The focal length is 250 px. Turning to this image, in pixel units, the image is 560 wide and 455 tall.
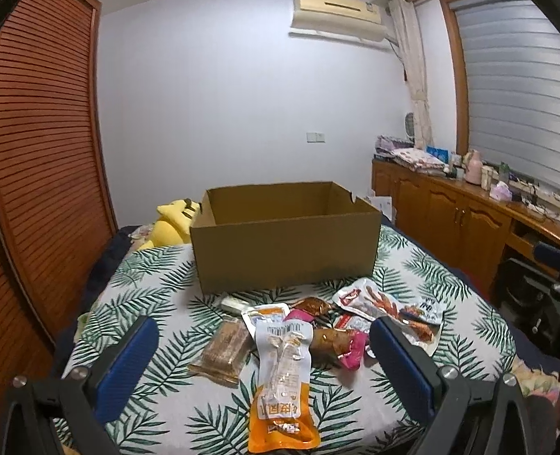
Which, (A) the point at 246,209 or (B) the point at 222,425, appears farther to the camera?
(A) the point at 246,209

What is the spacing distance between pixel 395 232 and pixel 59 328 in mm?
1083

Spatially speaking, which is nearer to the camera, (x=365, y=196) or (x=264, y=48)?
(x=264, y=48)

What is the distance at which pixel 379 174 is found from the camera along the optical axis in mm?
2259

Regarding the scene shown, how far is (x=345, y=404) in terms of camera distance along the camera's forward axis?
0.690ft

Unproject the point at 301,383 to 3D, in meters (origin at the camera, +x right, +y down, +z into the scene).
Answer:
(0.025, 0.159, 0.221)

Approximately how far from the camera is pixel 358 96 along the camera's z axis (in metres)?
2.087

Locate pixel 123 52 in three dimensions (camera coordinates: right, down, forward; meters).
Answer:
(-1.338, -1.603, 1.498)

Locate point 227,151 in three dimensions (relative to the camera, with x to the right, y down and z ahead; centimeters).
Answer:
(-44.6, -66.2, 207.3)

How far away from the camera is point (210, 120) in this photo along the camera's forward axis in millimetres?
1941

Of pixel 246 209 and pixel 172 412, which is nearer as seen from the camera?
pixel 172 412

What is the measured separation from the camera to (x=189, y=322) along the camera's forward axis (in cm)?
33.3

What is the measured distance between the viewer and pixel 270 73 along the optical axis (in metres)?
1.881

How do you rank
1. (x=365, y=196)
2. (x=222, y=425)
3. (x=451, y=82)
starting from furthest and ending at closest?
(x=365, y=196) > (x=451, y=82) > (x=222, y=425)

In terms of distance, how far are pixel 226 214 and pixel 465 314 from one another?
54.3 centimetres

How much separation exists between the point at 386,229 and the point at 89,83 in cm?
140.2

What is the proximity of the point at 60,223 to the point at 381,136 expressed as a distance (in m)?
2.482

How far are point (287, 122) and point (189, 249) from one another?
6.025 ft

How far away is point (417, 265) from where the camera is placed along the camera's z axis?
18.49 inches

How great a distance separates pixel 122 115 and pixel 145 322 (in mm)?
2341

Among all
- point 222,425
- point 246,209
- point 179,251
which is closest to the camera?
point 222,425

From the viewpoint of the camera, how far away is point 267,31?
1.718 metres

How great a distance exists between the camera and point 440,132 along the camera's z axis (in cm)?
177.7
